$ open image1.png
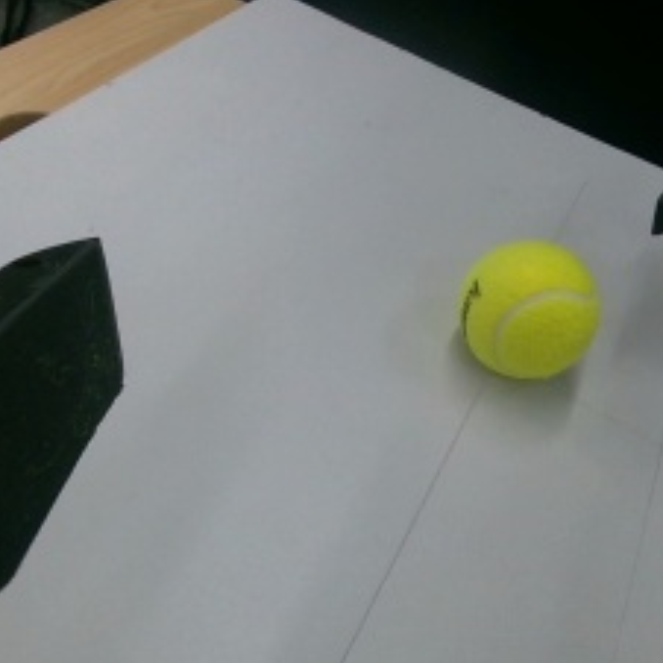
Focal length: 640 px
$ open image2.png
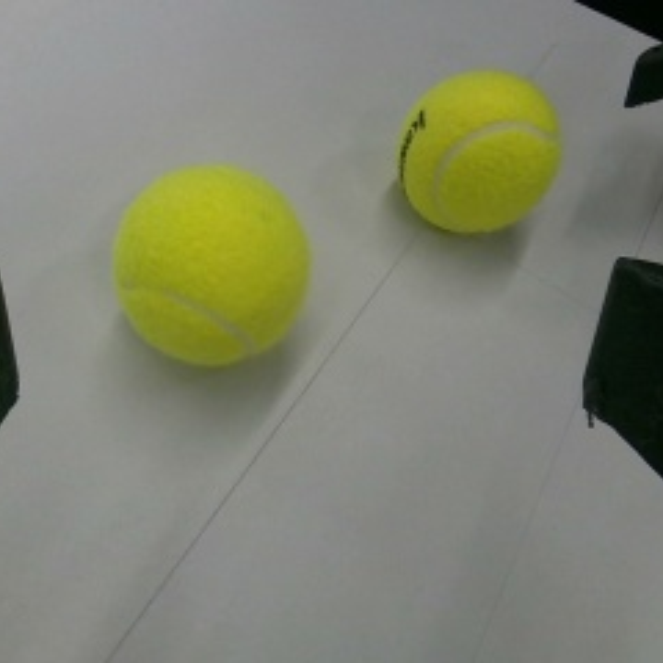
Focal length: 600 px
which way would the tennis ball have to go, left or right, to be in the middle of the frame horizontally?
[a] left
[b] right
b

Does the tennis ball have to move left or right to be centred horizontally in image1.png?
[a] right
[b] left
b

